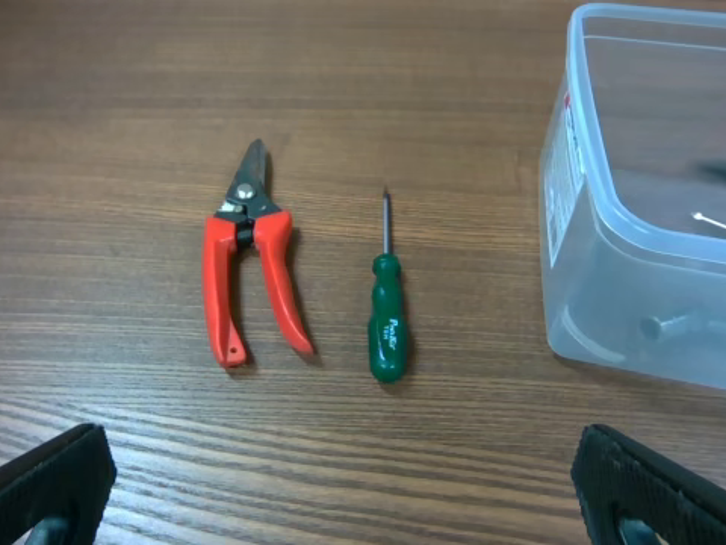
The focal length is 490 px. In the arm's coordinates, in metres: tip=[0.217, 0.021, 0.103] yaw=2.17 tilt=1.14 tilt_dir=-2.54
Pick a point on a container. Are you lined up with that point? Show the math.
Container: at (684, 303)
Spot straight below the gripper: below the image
Gap right in the image ≈ 0.126 m
Gap up in the image ≈ 0.074 m
Image right, in the arm's axes = (cos(yaw), sin(yaw)) = (cos(2.17), sin(2.17)) = (-0.564, 0.826)
Image up, in the arm's axes = (-sin(yaw), cos(yaw)) = (-0.826, -0.564)
Move = gap right × image right + gap up × image up = 0.126 × (-0.564, 0.826) + 0.074 × (-0.826, -0.564) = (-0.132, 0.062) m
New position = tip + move = (0.217, 0.021) + (-0.132, 0.062) = (0.085, 0.083) m
Length of the move = √((-0.132)² + 0.062²) = 0.146 m
Lined up (within 0.02 m)? 0.146 ≥ 0.02, so no
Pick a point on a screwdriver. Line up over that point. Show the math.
Screwdriver: at (387, 324)
Spot straight below the gripper: below the image
Gap right in the image ≈ 0.019 m
Gap up in the image ≈ 0.096 m
Image right, in the arm's axes = (cos(yaw), sin(yaw)) = (cos(2.17), sin(2.17)) = (-0.564, 0.826)
Image up, in the arm's axes = (-sin(yaw), cos(yaw)) = (-0.826, -0.564)
Move = gap right × image right + gap up × image up = 0.019 × (-0.564, 0.826) + 0.096 × (-0.826, -0.564) = (-0.090, -0.038) m
New position = tip + move = (0.217, 0.021) + (-0.090, -0.038) = (0.127, -0.017) m
Length of the move = √((-0.090)² + (-0.038)²) = 0.098 m
Already lined up (within 0.02 m)? 0.098 ≥ 0.02, so no
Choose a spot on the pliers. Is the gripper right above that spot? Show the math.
Pliers: at (250, 221)
Spot straight below the gripper: below the image
Gap right in the image ≈ -0.057 m
Gap up in the image ≈ 0.171 m
Image right, in the arm's axes = (cos(yaw), sin(yaw)) = (cos(2.17), sin(2.17)) = (-0.564, 0.826)
Image up, in the arm's axes = (-sin(yaw), cos(yaw)) = (-0.826, -0.564)
Move = gap right × image right + gap up × image up = -0.057 × (-0.564, 0.826) + 0.171 × (-0.826, -0.564) = (-0.109, -0.144) m
New position = tip + move = (0.217, 0.021) + (-0.109, -0.144) = (0.108, -0.123) m
Length of the move = √((-0.109)² + (-0.144)²) = 0.181 m
Lined up (within 0.02 m)? 0.181 ≥ 0.02, so no
